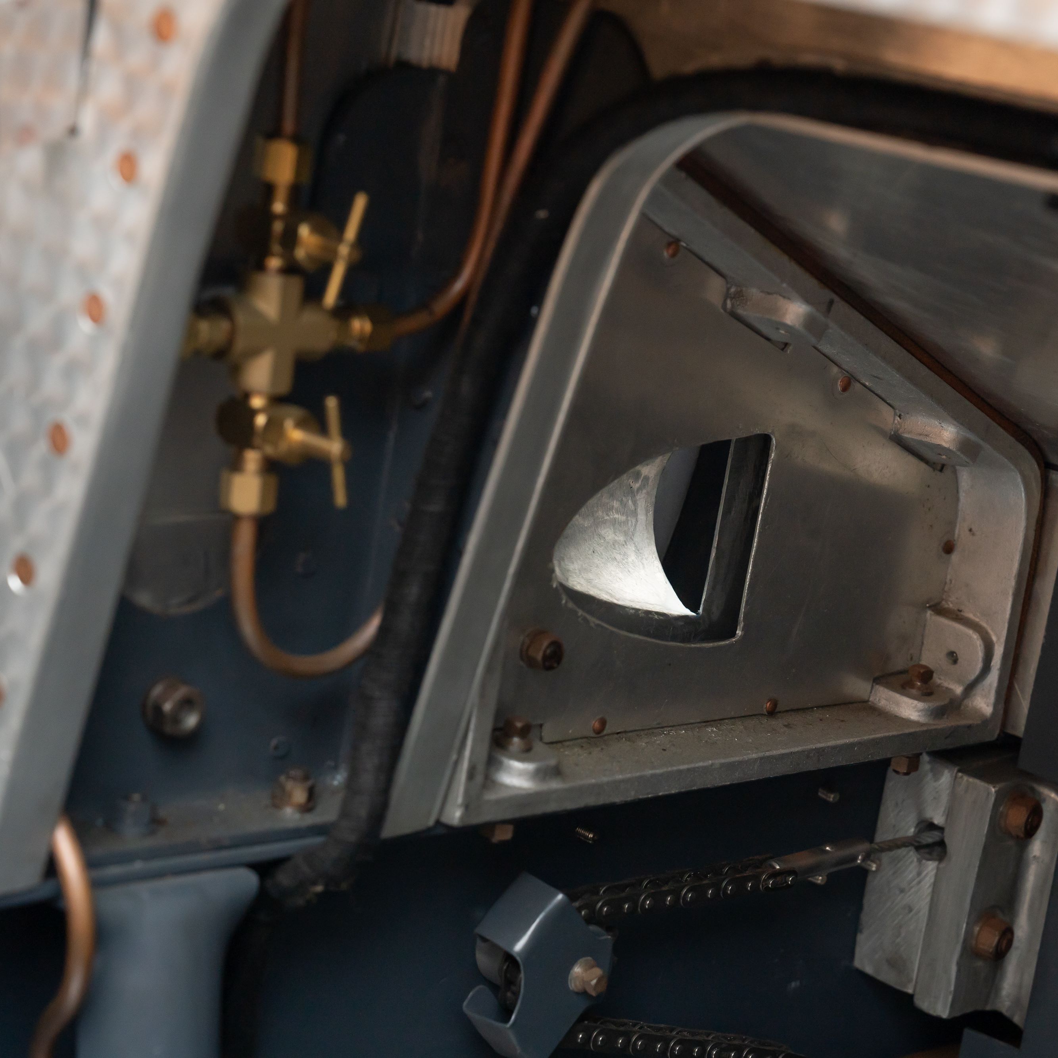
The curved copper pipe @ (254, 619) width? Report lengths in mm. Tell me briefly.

About 44 mm, judging by the image.

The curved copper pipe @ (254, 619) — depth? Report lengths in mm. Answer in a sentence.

It's about 632 mm away.

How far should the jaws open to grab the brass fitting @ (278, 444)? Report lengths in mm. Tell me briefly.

Probably around 35 mm.

